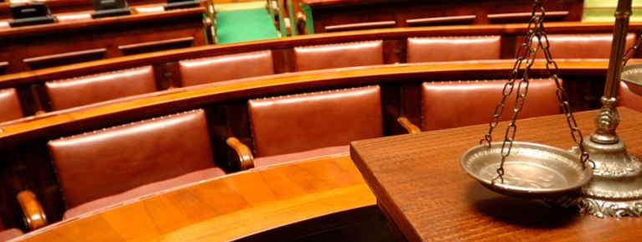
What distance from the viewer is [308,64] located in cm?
247

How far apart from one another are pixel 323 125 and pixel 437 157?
929 millimetres

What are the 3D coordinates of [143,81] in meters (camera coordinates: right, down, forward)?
(-0.84, -0.19, 2.30)

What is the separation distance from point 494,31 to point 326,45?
0.90 m

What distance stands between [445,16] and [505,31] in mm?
1136

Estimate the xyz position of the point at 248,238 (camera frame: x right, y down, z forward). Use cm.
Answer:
(-15, 24, 99)

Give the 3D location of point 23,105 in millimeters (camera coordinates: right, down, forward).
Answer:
(-1387, -70, 2260)

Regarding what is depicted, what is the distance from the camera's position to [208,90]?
1749 mm

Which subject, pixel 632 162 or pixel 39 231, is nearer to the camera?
pixel 632 162

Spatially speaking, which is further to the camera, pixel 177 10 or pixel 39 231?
pixel 177 10

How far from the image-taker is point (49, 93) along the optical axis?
2.15m

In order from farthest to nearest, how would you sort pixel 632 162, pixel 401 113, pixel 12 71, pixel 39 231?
pixel 12 71
pixel 401 113
pixel 39 231
pixel 632 162

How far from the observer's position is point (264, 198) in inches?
45.3

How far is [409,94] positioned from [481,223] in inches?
51.1

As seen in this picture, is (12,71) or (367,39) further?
(12,71)

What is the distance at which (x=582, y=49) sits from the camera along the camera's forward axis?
2334 mm

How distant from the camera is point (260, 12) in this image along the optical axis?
23.7 feet

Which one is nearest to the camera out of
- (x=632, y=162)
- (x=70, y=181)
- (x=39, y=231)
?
(x=632, y=162)

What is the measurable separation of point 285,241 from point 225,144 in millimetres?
805

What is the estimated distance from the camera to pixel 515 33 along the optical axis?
2594 mm

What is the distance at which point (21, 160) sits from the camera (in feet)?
4.81

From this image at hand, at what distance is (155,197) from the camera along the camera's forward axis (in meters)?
1.19

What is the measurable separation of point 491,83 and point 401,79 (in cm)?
33
